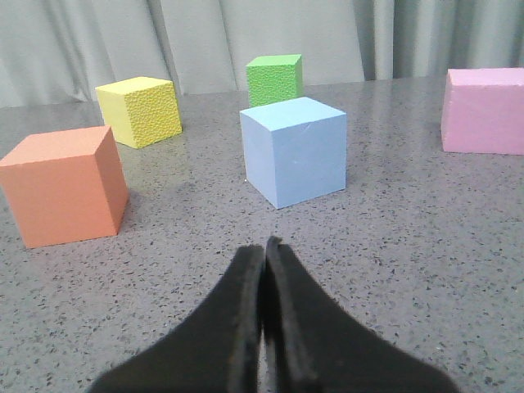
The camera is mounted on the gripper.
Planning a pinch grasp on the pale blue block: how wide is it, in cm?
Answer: around 8 cm
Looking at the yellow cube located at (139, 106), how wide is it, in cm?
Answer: around 8 cm
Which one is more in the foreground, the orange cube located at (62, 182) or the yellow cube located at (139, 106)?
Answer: the orange cube
